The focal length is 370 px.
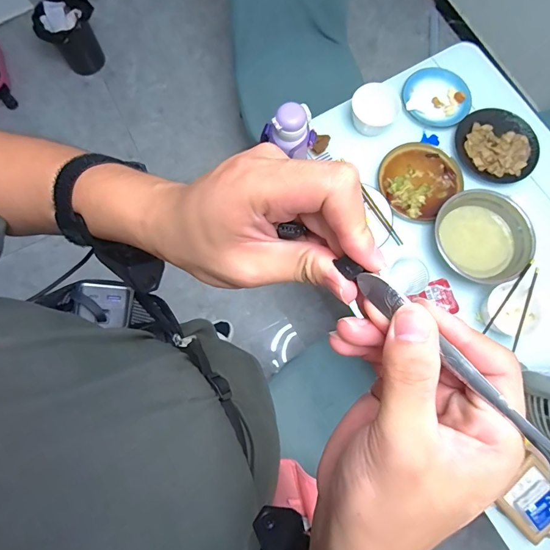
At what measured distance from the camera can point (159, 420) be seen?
0.894 ft

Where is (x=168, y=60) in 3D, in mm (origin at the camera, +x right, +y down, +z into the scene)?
(-578, -1167, 2021)

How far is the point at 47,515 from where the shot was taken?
7.11 inches

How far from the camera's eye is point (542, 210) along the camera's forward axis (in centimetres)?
89.5

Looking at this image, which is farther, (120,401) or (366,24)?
(366,24)

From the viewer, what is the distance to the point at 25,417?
0.621 feet

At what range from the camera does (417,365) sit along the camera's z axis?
0.16m

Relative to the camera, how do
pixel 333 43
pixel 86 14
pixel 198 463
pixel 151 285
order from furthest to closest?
pixel 86 14
pixel 333 43
pixel 151 285
pixel 198 463

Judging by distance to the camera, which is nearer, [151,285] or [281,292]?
[151,285]

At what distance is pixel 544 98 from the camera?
70.73 inches

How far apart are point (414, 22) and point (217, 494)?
7.965ft

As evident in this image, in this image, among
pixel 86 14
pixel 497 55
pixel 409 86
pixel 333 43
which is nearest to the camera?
pixel 409 86

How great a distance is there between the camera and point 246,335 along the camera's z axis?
62.07 inches

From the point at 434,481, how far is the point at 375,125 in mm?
871

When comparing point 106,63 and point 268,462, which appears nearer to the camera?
point 268,462

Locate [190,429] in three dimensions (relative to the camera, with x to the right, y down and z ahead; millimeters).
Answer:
(-66, 121, 292)

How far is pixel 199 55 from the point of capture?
2.03m

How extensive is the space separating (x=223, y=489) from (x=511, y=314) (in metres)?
0.78

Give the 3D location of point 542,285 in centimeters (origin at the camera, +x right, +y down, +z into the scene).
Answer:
(63.7, 2.6, 87.1)

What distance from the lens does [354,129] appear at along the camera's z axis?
920 millimetres

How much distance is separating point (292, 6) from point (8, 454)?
1.53 metres

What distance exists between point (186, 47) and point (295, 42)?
91.2cm

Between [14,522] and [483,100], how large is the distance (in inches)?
48.20
